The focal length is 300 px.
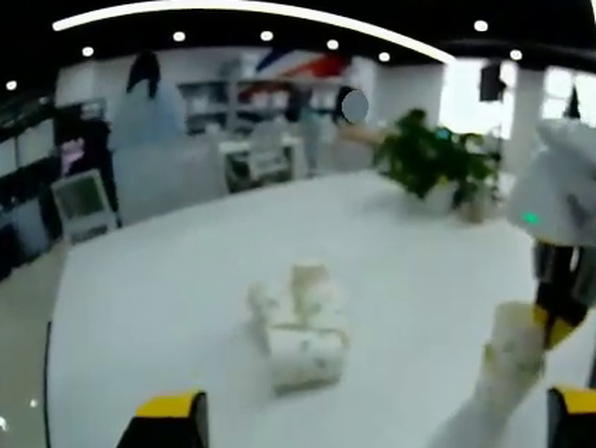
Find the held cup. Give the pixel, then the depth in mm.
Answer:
(516, 338), 197 mm

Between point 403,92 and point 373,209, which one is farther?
point 403,92

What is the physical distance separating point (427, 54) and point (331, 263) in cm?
635.7

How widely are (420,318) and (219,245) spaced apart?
0.511 meters

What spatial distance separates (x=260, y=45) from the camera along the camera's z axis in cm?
487.3

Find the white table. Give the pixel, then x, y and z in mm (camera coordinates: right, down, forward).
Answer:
(170, 342), at (-207, 170, 411)

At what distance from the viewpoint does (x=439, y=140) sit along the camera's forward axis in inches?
30.91

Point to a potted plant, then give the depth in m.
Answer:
[435, 161], 0.772 m

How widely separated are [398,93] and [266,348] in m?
6.697

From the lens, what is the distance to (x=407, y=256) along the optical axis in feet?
2.027

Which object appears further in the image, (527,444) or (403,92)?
(403,92)

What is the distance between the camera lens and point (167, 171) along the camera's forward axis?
1056mm

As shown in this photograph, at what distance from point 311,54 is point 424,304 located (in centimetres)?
609.7

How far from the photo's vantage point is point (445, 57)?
15.895 feet

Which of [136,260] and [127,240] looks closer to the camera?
[136,260]

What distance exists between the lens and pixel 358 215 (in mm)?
879

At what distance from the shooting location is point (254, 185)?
2.966 metres

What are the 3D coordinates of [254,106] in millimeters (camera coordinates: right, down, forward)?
(-857, -2103, 5133)

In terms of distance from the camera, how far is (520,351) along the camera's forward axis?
0.631 ft

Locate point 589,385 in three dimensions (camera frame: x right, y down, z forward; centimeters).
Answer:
(40.9, 22.5, 22.9)
